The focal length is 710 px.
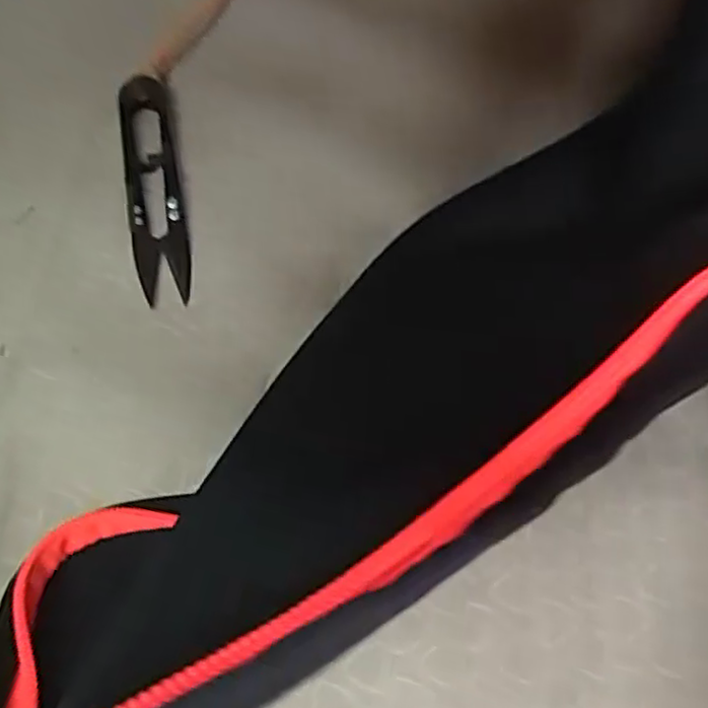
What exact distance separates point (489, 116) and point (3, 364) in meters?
0.22

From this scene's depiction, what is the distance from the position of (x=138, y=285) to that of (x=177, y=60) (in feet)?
0.38

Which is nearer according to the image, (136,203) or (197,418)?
(197,418)

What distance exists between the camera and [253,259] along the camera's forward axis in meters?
0.27

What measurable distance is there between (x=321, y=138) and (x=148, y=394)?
12.4cm

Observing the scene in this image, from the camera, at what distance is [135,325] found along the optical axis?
26.2 centimetres

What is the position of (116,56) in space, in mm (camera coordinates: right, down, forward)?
(-106, -133, 317)

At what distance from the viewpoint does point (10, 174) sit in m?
0.29

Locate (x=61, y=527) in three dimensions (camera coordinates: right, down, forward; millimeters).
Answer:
(-91, 54, 221)

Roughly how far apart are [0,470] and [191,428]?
0.06 m

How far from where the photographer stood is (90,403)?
25.1 cm

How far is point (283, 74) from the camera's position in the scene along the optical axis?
12.01 inches

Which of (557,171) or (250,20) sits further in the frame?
(250,20)

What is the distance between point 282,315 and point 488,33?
0.552 feet

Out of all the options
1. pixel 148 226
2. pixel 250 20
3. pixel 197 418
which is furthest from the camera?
pixel 250 20

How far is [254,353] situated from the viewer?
0.26 metres

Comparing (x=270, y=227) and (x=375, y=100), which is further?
(x=375, y=100)

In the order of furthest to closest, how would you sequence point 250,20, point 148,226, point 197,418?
point 250,20, point 148,226, point 197,418

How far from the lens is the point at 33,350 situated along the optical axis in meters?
0.26

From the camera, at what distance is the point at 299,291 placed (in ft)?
0.88

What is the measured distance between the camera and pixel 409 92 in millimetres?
308

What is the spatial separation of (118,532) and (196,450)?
0.04 meters

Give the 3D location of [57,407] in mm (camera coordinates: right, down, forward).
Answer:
(-104, 19, 249)
